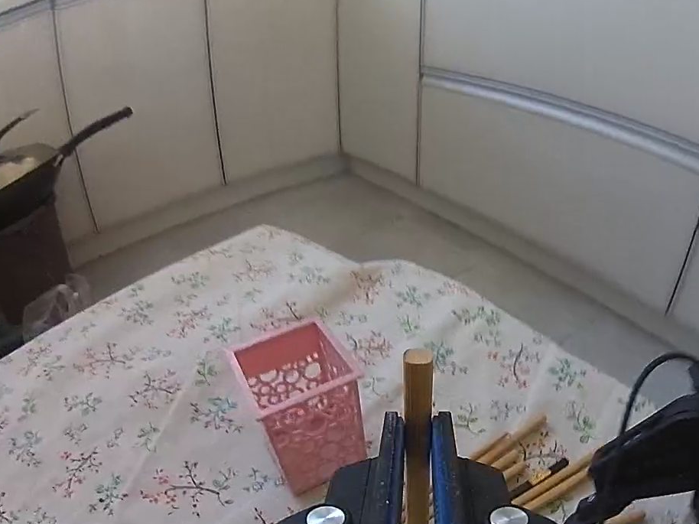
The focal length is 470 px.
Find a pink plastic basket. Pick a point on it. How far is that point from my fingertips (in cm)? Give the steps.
Where the fingertips would meet: pixel (419, 435), depth ~ 13.1 cm
Pink plastic basket: pixel (299, 411), depth ~ 29.0 cm
Ahead = object depth - fingertip depth = 29.0 - 13.1 = 15.9 cm
Right of the fingertips ~ -7.7 cm
Down from the fingertips ~ 2.9 cm
Straight-line distance = sqrt(ahead**2 + right**2 + down**2) = sqrt(15.9**2 + (-7.7)**2 + 2.9**2) = 17.9 cm
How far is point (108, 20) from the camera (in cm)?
78.1
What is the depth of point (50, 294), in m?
0.655
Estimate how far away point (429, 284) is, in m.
0.564
